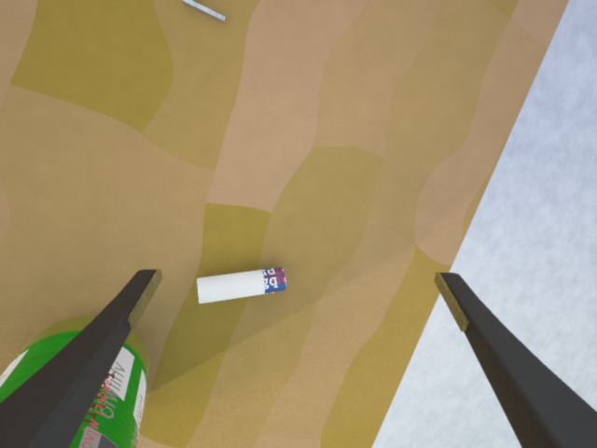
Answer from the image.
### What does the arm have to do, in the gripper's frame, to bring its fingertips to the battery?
It's 1.3 inches left, 1.9 inches down and 2.1 inches forward.

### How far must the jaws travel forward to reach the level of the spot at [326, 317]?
2.9 inches from the fingertips.

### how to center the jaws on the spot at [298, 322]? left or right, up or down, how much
Slide 0.0 inches left and 3.6 inches down.

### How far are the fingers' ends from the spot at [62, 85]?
The spot at [62, 85] is 5.6 inches away.

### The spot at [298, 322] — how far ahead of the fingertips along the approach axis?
2.7 inches in the pointing direction.

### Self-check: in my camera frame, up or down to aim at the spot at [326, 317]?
That's a move down.

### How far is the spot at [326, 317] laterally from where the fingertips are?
0.7 inches right to line up with the spot at [326, 317].

